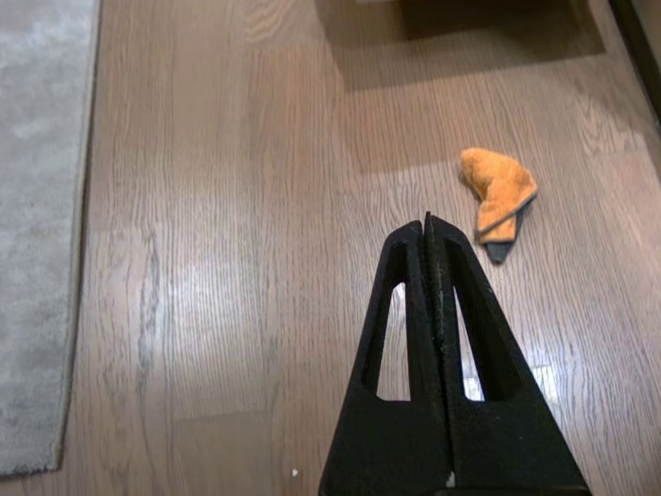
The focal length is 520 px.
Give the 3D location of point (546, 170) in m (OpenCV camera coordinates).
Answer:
(0.322, -0.117, 0.747)

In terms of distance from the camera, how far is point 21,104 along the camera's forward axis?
917mm

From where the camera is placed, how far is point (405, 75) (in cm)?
84.1

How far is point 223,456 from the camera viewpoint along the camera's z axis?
0.667m

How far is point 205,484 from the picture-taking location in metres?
0.659

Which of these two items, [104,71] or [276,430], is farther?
[104,71]

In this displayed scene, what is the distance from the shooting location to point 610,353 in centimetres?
64.0

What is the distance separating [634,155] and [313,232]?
1.635 feet

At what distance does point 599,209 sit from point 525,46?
0.311m

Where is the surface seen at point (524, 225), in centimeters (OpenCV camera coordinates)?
(27.6, -3.4, 71.9)

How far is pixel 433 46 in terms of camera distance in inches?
33.68

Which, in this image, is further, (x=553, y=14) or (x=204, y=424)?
(x=553, y=14)

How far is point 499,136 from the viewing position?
776mm

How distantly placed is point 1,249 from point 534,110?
0.844 metres

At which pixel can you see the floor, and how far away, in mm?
(229,248), 771 mm

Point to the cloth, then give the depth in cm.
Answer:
(499, 193), 68.4 cm

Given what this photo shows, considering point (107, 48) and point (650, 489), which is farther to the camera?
point (107, 48)

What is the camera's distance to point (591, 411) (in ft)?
2.030

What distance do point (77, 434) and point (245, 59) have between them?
0.628 metres
